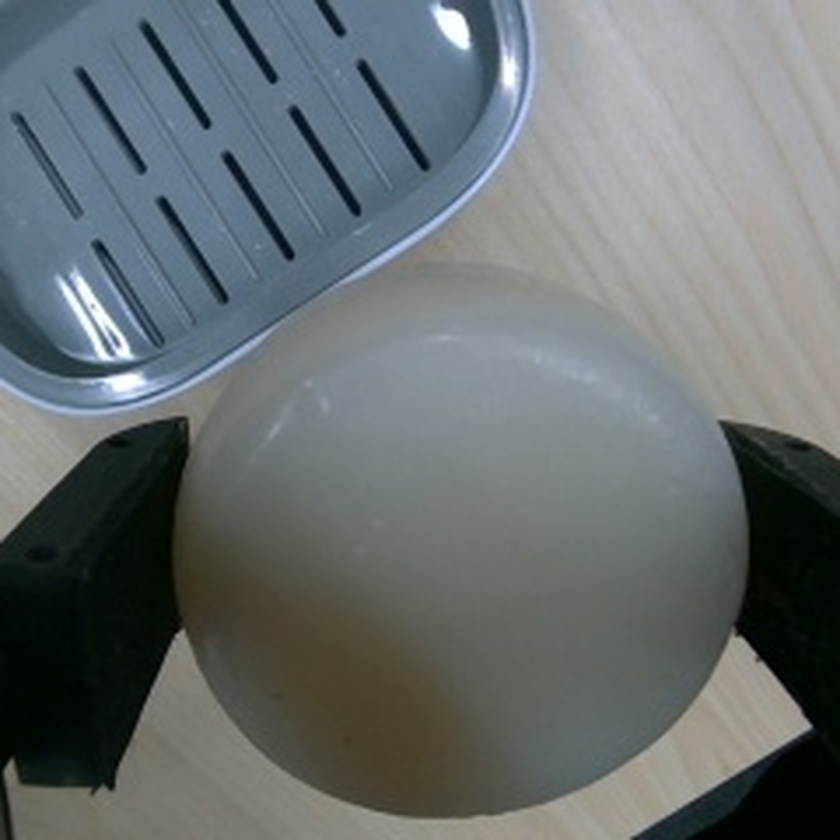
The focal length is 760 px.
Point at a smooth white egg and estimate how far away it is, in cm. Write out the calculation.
Pixel: (460, 519)
Edge pixels: (249, 736), (655, 361)
Apparent span = sqrt((655 - 249)^2 + (736 - 361)^2) = 553 px
Physical span ≈ 6.1 cm
Depth = focal length * physical span / apparent span = 760 * 6.1 / 553 = 8.4 cm
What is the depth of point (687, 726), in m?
0.277
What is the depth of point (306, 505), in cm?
7.7
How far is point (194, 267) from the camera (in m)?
0.194
